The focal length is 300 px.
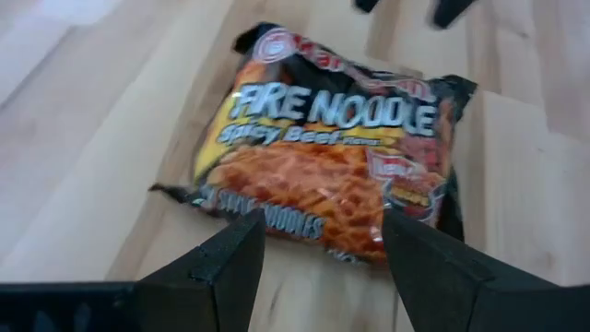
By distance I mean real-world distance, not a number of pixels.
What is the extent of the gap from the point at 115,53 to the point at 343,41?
15.1 cm

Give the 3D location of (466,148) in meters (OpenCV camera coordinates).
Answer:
(0.104, -0.013, 0.183)

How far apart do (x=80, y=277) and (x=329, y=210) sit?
11.3cm

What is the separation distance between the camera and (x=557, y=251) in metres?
0.159

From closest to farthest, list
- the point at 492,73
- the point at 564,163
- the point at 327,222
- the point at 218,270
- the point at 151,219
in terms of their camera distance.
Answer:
the point at 218,270
the point at 327,222
the point at 151,219
the point at 564,163
the point at 492,73

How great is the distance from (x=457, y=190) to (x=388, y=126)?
6.6 cm

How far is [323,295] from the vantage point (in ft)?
0.451

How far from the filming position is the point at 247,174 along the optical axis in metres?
0.121

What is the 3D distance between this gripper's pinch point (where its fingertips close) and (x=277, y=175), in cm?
2.7

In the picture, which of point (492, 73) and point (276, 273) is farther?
point (492, 73)

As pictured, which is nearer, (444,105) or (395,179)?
(395,179)

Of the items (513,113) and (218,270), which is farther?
(513,113)

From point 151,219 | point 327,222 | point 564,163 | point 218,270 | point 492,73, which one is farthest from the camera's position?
point 492,73

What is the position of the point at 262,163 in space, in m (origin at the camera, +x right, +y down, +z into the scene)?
(-0.015, -0.002, 0.123)

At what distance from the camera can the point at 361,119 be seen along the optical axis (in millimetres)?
139

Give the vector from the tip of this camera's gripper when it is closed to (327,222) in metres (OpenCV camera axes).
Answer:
(0.002, 0.003, 0.011)

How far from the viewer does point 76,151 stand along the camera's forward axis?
156mm

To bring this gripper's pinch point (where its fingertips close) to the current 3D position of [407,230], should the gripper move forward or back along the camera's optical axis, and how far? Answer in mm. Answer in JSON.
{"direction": "back", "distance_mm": 24}

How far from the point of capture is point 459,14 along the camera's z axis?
0.120 m

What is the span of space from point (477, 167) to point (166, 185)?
17.7 cm

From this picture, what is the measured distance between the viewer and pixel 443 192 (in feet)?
0.440

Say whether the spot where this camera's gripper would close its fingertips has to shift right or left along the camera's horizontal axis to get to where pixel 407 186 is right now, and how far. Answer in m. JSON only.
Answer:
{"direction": "right", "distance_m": 0.037}

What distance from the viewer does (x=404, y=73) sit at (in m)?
0.205

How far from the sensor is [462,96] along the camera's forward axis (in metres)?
0.165

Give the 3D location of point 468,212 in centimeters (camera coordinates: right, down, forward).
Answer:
(9.5, 2.4, 16.4)

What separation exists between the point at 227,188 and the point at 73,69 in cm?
13.9

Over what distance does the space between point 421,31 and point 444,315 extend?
8.59 inches
